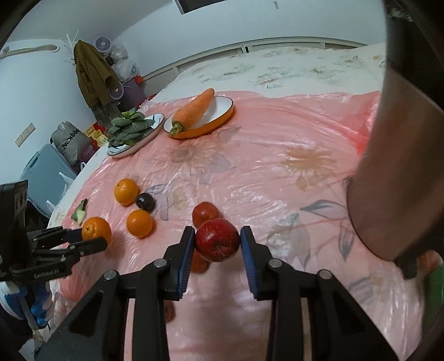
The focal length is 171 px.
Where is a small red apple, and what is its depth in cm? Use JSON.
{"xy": [217, 240], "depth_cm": 10.5}
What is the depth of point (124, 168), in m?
0.330
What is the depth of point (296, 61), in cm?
55.3
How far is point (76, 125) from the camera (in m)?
1.201
